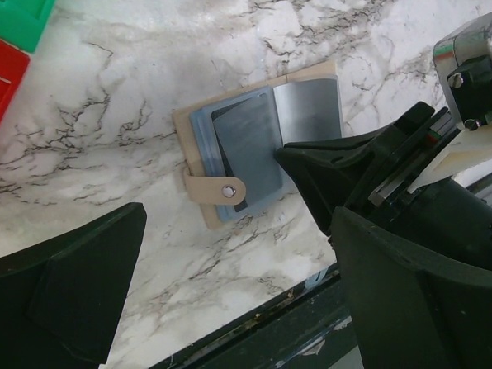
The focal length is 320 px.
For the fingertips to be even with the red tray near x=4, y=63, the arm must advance 5.0 cm.
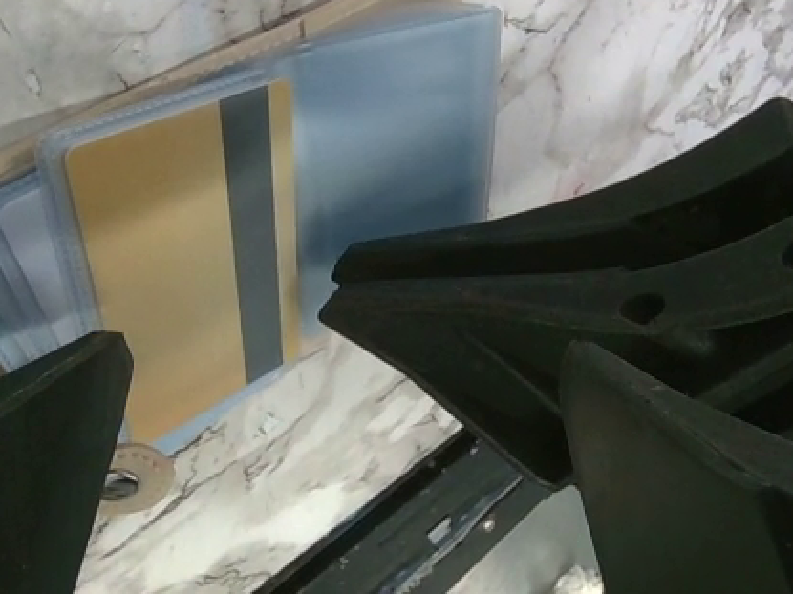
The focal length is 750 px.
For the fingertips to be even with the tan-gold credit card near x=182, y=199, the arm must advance 3.5 cm.
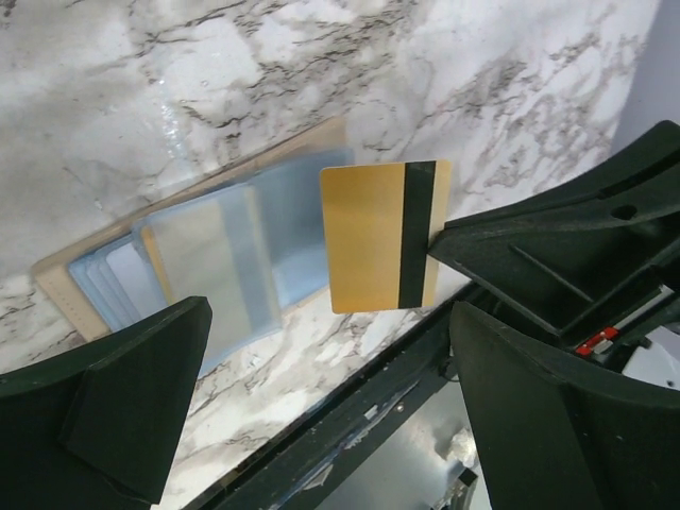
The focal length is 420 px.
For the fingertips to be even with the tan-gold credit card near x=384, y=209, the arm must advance 5.1 cm.
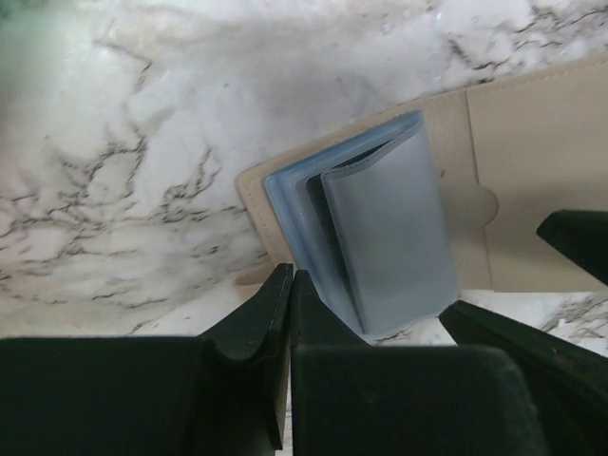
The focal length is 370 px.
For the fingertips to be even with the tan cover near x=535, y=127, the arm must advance 5.0 cm.
